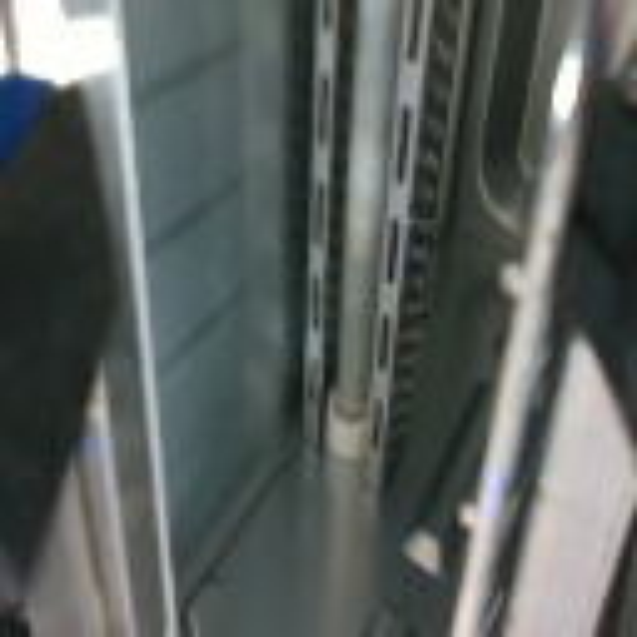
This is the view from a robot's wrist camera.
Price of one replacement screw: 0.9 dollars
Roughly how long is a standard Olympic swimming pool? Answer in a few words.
50 metres
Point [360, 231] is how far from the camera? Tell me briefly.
Looking through the camera, point [360, 231] is about 0.170m away.
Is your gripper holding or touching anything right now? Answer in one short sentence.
I can't see the gripper holding or touching anything.
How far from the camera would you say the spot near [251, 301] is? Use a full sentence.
Seen from the camera, the spot near [251, 301] lies at a depth of 0.169m.
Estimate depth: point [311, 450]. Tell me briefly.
The range from the camera to point [311, 450] is 0.208m.
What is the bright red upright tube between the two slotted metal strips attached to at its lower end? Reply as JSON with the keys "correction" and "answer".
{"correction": "The tube is whitish, not bright red.", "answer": "a white collar-like fitting"}
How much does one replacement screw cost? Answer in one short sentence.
One replacement screw costs 0.9 dollars.
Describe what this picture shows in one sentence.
It is a blurry view into a grey metal compartment with a pale upright tube between slotted metal strips in the corner and dark shapes at the left and right edges.
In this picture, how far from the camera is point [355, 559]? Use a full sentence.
From where the picture was taken, point [355, 559] is about 0.184m away.
